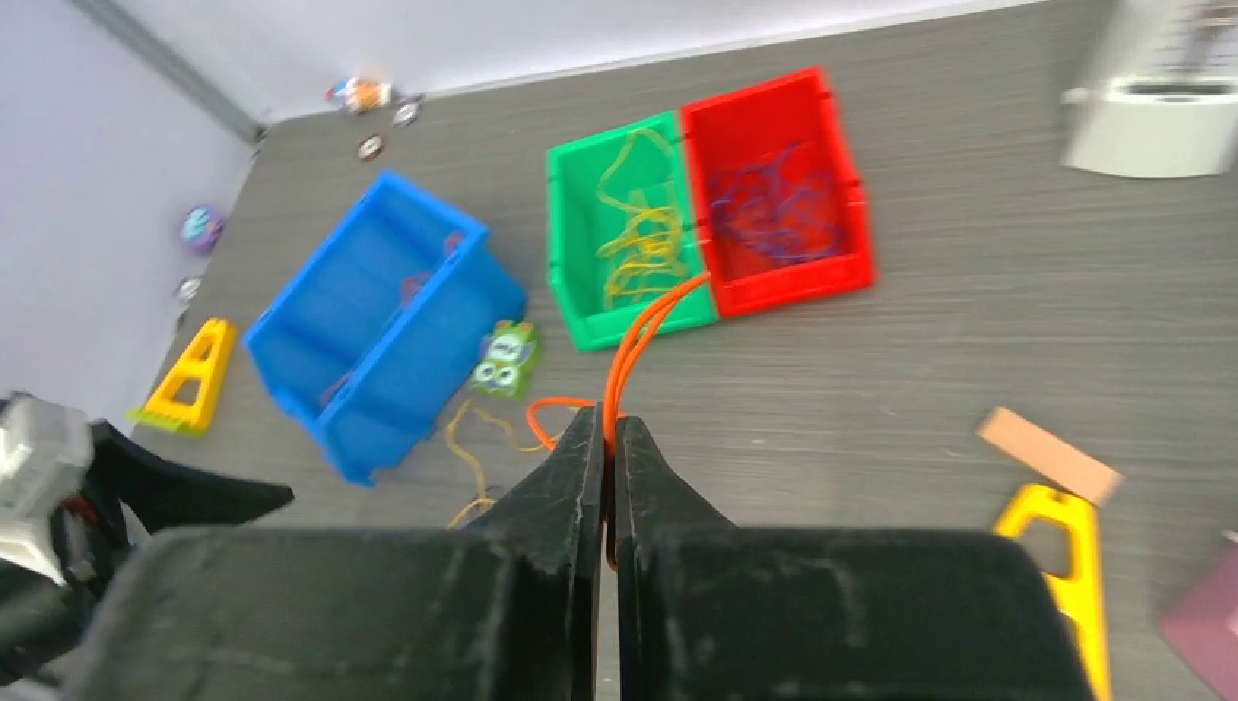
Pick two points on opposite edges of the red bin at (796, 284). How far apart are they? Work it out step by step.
Physical size ≈ 18.2 cm
Edges: (749, 87), (802, 300)
Apparent size = √((802 - 749)² + (300 - 87)²) = 219 px
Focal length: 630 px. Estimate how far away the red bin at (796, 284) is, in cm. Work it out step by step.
Distance = focal length × physical size / apparent size = 630 × 18.2 / 219 = 52.4 cm
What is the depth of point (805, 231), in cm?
52.8
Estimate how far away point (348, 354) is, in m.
0.64
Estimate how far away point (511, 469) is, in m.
0.54
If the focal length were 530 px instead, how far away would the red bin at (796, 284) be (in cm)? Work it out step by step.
Distance = focal length × physical size / apparent size = 530 × 18.2 / 219 = 44.0 cm
